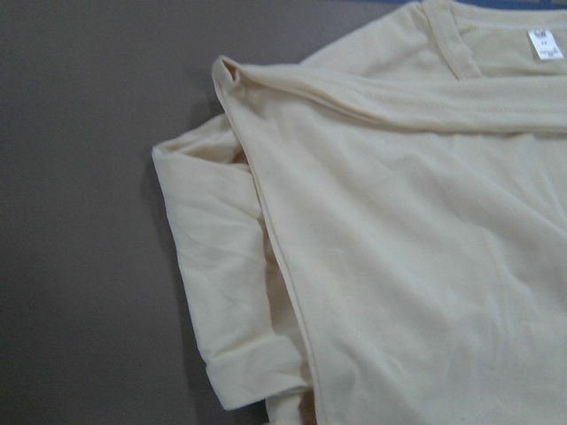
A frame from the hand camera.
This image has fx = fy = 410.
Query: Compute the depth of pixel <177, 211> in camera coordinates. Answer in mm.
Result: Depth: 201 mm.
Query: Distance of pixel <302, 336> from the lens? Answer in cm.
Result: Around 18.2 cm.
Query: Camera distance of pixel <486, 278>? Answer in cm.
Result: Around 22.0 cm.
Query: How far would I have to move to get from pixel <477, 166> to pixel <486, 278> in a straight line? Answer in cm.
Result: It comes to 6.9 cm.
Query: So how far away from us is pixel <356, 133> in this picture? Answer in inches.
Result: It's roughly 9.7 in from the lens.
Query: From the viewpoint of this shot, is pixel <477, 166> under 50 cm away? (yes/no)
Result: Yes.
